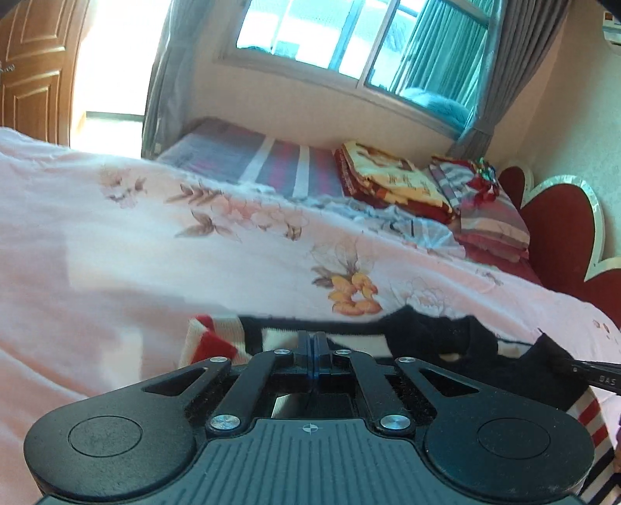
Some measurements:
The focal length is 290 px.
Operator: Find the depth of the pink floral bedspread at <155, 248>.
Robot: The camera's distance to the pink floral bedspread at <155, 248> comes out to 23.8 cm.
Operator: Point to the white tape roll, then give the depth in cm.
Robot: No white tape roll in view, so I can't say.
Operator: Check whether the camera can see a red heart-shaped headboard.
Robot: yes
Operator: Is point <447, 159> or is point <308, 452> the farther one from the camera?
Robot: Of point <447, 159> and point <308, 452>, the one with the larger depth is point <447, 159>.
